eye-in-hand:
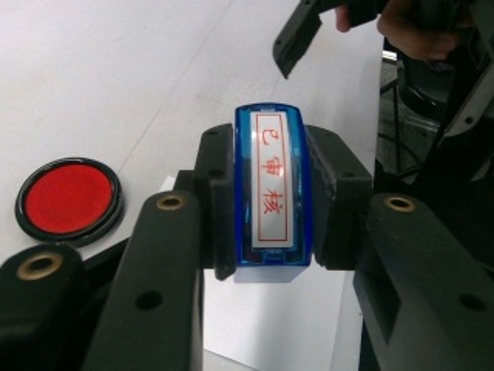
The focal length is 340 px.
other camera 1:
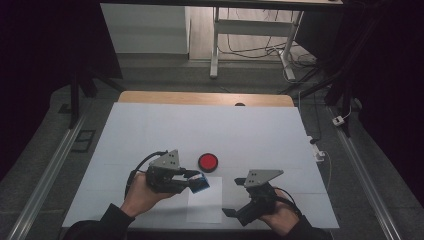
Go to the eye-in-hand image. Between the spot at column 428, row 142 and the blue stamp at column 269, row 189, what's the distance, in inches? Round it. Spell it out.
Fifty inches.

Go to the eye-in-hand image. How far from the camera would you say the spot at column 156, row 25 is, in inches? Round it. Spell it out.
Fifteen inches.

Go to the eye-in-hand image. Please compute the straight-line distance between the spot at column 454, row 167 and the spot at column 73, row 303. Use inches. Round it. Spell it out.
Seventeen inches.

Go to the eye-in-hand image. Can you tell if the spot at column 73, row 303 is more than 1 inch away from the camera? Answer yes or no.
Yes.

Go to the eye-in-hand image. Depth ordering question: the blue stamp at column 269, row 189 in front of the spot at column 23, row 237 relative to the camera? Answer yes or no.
Yes.

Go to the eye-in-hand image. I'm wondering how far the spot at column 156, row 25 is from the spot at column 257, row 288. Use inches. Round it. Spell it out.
Twelve inches.

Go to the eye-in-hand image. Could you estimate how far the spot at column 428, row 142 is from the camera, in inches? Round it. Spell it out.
Forty-seven inches.

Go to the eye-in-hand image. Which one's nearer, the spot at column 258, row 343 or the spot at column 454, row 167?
The spot at column 258, row 343.

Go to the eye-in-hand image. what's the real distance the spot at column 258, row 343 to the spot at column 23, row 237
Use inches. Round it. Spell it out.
Seven inches.

